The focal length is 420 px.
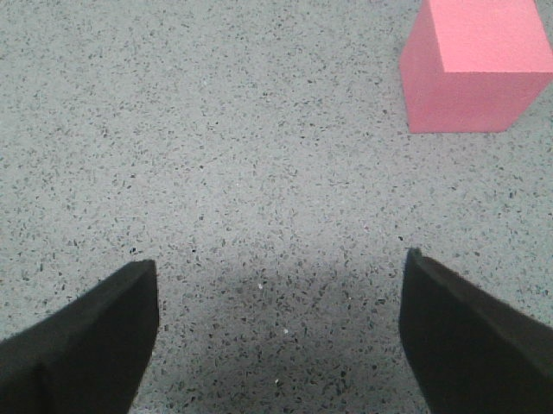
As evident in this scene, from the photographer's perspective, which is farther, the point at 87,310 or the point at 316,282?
the point at 316,282

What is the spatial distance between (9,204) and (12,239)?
0.02 meters

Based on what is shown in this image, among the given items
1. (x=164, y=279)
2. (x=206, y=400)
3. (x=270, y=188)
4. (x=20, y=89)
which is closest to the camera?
(x=206, y=400)

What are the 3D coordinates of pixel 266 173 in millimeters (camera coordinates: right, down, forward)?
(-6, -8, 253)

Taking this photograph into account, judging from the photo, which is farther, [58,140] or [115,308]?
[58,140]

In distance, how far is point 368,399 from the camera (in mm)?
203

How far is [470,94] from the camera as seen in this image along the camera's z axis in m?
0.23

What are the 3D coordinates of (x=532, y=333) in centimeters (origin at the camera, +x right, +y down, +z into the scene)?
(4.3, 2.5, 7.3)

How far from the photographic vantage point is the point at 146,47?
0.29m

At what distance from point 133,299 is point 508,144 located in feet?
0.81

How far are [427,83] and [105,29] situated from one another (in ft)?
0.72

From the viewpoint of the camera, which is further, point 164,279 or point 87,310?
point 164,279

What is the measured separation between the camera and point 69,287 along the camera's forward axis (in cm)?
22.4

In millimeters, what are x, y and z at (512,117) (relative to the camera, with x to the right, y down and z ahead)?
(138, -41, 250)

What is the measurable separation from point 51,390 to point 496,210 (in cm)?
24.0

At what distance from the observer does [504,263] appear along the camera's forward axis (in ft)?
0.76

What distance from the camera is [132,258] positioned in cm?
23.0

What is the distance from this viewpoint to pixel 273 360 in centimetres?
21.0

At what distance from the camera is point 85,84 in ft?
0.92

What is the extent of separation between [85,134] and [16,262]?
0.275ft

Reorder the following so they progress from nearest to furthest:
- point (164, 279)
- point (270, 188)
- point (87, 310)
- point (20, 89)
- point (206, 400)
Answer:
point (87, 310)
point (206, 400)
point (164, 279)
point (270, 188)
point (20, 89)

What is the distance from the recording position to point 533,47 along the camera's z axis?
22.1cm

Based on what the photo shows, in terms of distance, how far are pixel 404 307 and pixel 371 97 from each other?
0.629 ft
